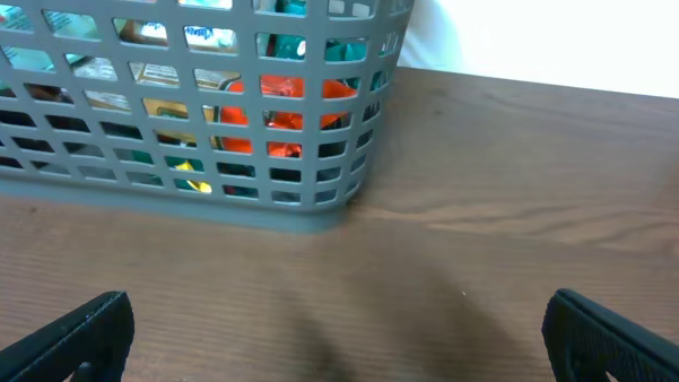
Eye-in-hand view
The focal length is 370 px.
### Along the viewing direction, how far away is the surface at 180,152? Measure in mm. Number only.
243

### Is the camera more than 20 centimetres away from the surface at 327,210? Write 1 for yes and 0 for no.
1

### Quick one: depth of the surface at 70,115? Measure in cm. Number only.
23

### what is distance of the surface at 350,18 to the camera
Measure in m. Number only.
0.17

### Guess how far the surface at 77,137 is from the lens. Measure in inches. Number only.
10

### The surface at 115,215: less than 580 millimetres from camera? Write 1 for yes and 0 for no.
1

